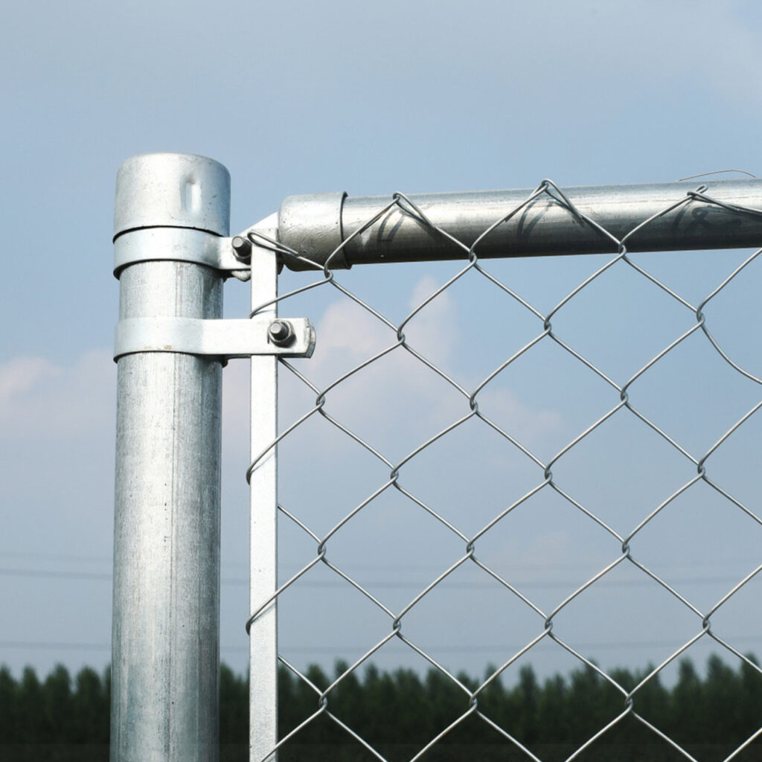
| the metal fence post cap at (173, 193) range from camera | 31.1 in. |
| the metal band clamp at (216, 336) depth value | 30.7 in. |
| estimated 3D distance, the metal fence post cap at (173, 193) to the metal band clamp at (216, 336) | 3.4 in. |
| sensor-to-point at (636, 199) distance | 31.1 in. |
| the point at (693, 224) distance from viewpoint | 31.1 in. |
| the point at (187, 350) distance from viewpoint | 30.4 in. |
